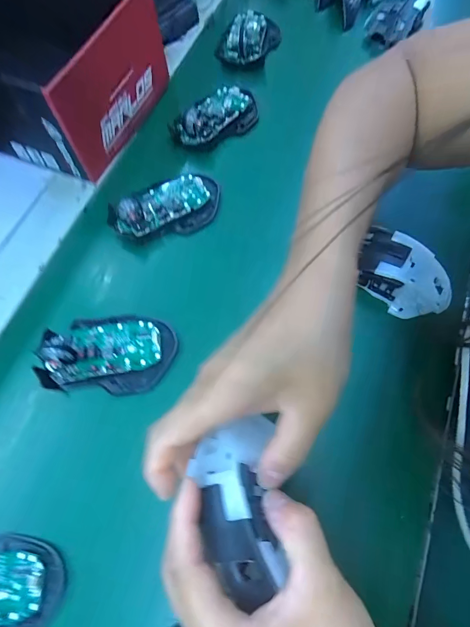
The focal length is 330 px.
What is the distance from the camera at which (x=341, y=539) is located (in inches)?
9.35

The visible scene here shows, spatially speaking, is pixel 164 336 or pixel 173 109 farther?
pixel 173 109

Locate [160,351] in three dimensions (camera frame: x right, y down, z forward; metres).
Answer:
(-0.064, 0.040, 0.296)

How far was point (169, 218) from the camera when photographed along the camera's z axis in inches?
14.51

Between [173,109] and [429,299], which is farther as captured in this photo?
[173,109]

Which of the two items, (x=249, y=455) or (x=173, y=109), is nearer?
(x=249, y=455)

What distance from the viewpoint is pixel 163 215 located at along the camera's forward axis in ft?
1.20

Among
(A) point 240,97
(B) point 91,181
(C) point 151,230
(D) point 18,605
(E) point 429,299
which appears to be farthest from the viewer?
(A) point 240,97

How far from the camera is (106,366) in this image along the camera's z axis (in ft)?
0.95

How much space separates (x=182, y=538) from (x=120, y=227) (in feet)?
1.00

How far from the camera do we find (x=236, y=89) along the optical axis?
0.46m

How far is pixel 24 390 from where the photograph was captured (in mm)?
294

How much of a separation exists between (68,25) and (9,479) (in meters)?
0.57

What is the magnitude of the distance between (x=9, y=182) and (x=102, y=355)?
252 millimetres

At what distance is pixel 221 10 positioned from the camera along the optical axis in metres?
0.55

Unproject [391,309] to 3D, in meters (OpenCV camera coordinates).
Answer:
(0.153, 0.002, 0.308)

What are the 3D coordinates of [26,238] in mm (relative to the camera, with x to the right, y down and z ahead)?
(-211, -65, 379)

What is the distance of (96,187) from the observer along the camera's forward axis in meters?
0.41

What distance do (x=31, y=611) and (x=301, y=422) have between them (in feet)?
0.78

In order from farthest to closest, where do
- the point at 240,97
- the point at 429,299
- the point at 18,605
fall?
1. the point at 240,97
2. the point at 429,299
3. the point at 18,605

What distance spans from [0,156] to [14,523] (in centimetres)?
39.0

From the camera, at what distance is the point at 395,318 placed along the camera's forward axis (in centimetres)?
30.8

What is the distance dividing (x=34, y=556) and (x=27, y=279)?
246mm
